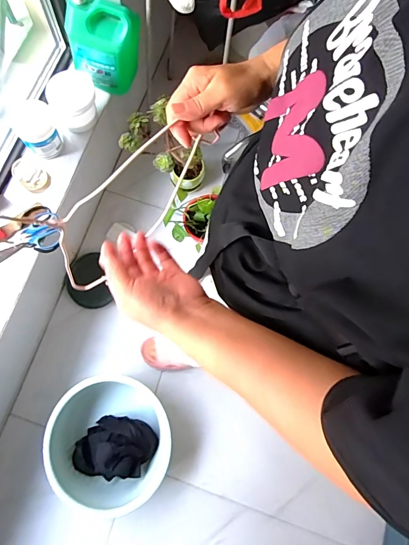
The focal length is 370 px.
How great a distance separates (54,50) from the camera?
1.011m

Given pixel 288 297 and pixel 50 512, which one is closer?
pixel 288 297

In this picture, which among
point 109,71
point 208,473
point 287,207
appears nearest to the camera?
point 287,207

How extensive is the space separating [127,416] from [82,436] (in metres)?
0.141

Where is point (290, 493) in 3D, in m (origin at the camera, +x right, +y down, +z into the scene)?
(0.237, 0.623, 1.191)

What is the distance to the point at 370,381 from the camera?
0.898 ft

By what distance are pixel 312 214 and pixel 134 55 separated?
90.0 cm

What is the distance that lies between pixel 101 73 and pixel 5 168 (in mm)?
370

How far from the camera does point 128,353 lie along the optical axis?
1184 millimetres

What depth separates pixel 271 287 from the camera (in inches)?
13.63

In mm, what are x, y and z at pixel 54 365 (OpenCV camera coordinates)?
(-480, 290, 1185)

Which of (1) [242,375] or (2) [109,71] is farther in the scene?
(2) [109,71]

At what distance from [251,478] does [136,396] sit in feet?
1.343

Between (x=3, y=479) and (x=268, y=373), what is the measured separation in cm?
116.2

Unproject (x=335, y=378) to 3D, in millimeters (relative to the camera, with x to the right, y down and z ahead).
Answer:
(98, 78, 306)

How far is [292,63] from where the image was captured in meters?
0.264

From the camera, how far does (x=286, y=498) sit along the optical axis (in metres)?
1.186

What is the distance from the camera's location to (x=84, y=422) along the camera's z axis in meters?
1.135

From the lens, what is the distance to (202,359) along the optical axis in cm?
33.7

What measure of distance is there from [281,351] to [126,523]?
3.652 feet

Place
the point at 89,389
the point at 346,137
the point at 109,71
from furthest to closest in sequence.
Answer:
the point at 89,389 > the point at 109,71 > the point at 346,137

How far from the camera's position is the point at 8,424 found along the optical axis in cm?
113.6

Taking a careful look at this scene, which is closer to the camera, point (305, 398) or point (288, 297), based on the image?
point (305, 398)
